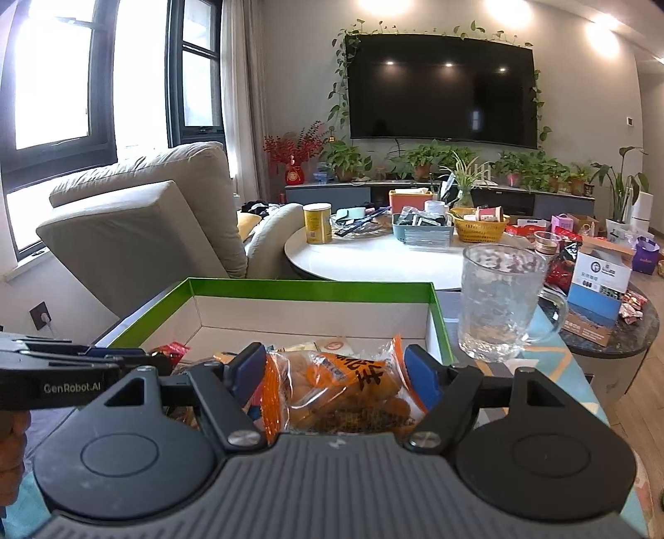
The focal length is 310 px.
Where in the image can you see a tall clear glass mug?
(502, 302)

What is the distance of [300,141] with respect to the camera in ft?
7.803

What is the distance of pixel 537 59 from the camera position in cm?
169.0

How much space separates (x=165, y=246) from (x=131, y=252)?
0.117 metres

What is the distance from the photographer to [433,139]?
86.63 inches

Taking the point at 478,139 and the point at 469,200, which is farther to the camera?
the point at 478,139

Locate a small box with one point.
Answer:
(598,290)

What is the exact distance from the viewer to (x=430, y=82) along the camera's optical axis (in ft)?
6.563

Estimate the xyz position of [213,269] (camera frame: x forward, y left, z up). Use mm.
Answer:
(659, 275, 14)

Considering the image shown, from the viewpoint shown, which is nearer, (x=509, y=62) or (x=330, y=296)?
(x=330, y=296)

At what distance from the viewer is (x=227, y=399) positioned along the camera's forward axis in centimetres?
7.2

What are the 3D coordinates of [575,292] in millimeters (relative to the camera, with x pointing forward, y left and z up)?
(534, -538, -37)

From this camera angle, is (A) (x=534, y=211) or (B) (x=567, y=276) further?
(A) (x=534, y=211)

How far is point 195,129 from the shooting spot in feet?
5.972

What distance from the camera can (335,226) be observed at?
1011mm

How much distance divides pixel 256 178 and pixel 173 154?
1842mm

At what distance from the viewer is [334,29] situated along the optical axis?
6.370 feet

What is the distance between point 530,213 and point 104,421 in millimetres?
2701

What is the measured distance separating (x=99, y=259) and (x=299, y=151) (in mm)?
2004
